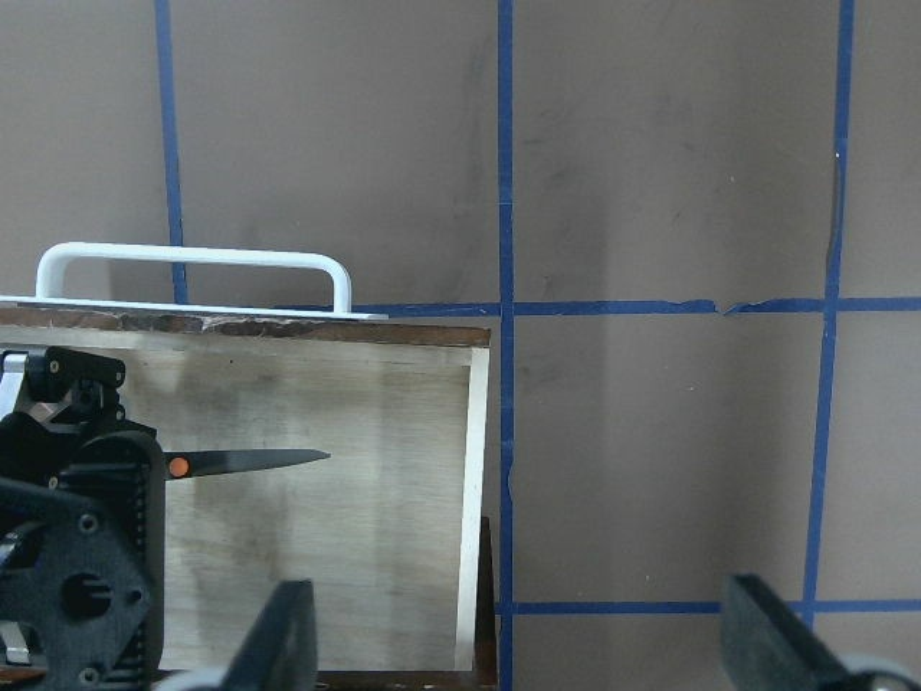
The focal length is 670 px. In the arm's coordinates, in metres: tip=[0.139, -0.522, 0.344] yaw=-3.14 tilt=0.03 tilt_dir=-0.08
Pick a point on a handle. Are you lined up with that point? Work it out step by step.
Handle: at (49, 277)
Going straight down, the gripper lands at: (496, 381)
Error right in the image ≈ -0.233 m
Error up in the image ≈ 0.080 m
Image right, in the arm's axes = (cos(yaw), sin(yaw)) = (cos(-3.14), sin(-3.14)) = (-1.000, -0.002)
Image up, in the arm's axes = (-sin(yaw), cos(yaw)) = (0.002, -1.000)
Move = error right × image right + error up × image up = -0.233 × (-1.000, -0.002) + 0.080 × (0.002, -1.000) = (0.233, -0.080) m
New position = tip + move = (0.139, -0.522) + (0.233, -0.080) = (0.372, -0.602) m
Length of the move = √(0.233² + (-0.080)²) = 0.246 m
Lined up (within 0.02 m)? 0.246 ≥ 0.02, so no
